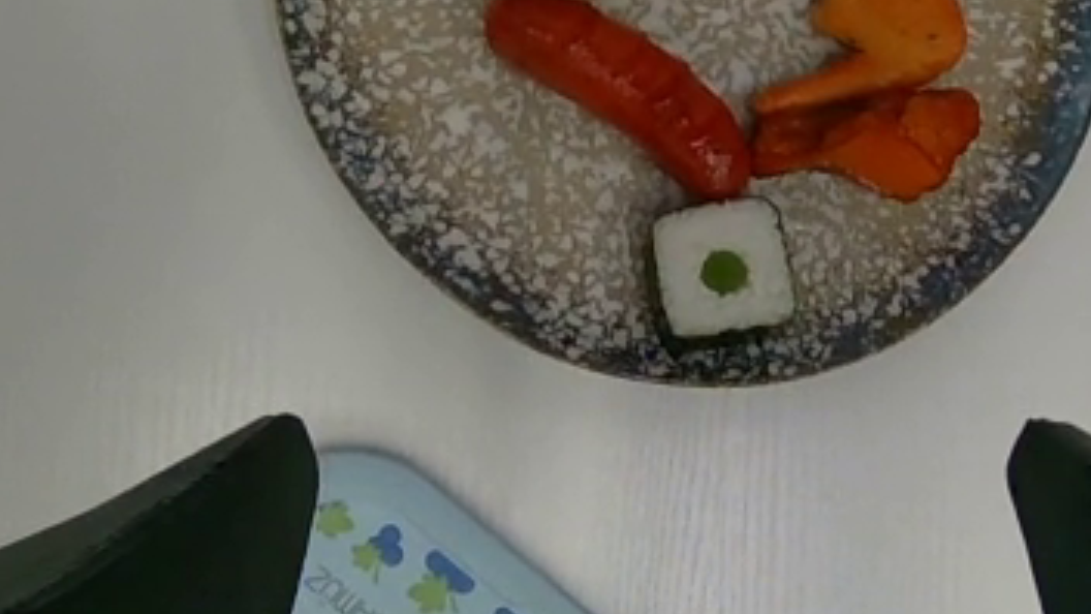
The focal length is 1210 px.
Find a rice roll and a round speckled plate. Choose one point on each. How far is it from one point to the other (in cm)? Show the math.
Rice roll: at (720, 252), depth: about 36.6 cm
Round speckled plate: at (491, 184), depth: about 37.7 cm
Difference across the image: about 7.4 cm
Depth difference = 37.7 - 36.6 = 1.1 cm
Straight-line distance = sqrt(difference across the image^2 + depth difference^2) = sqrt(7.4^2 + 1.1^2) = 7.5 cm
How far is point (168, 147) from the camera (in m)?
0.366
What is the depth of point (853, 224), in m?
0.398
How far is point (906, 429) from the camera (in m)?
0.407
